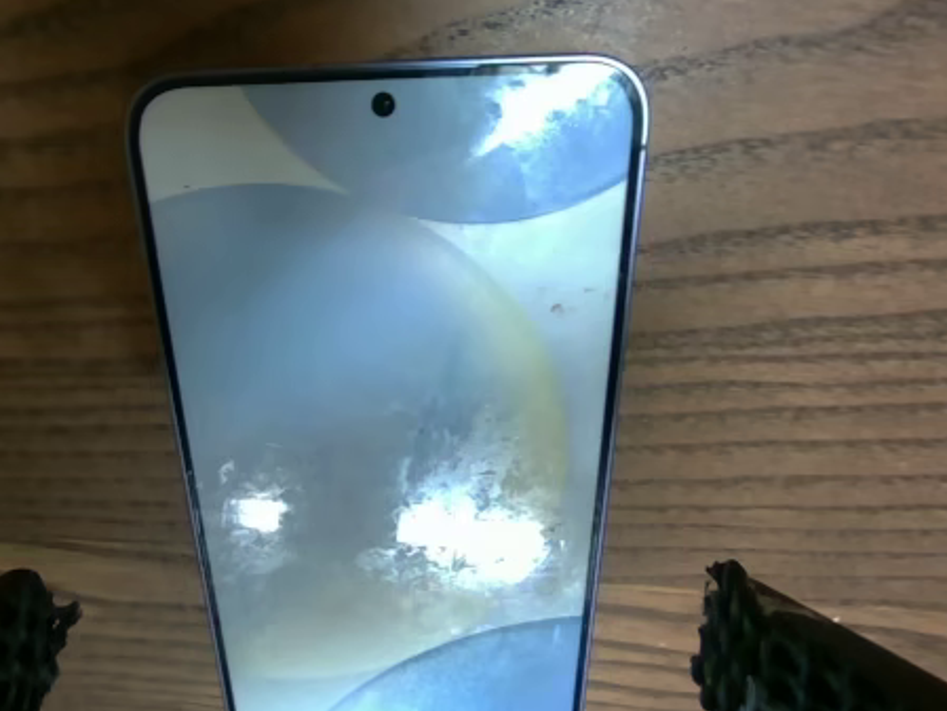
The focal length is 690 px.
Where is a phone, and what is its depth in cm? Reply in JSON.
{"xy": [391, 205], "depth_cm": 10.2}
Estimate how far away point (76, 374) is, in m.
0.12
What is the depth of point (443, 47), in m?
0.10
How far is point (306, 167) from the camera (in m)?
0.10
